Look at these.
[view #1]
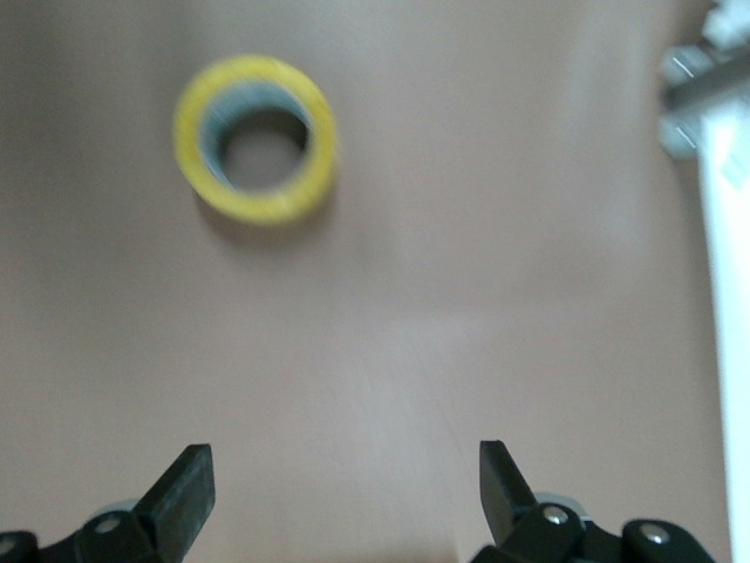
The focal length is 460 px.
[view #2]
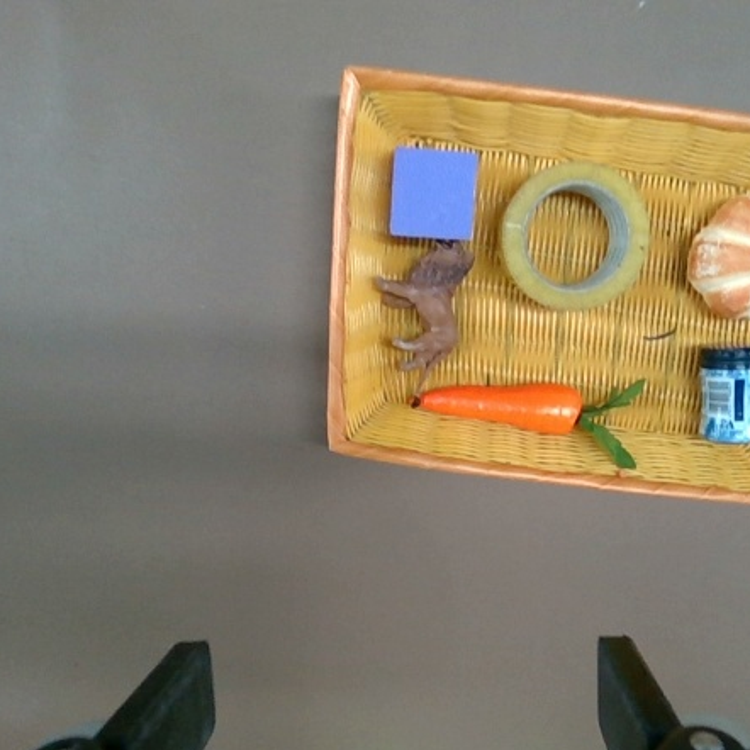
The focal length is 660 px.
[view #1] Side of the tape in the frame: left.
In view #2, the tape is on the right.
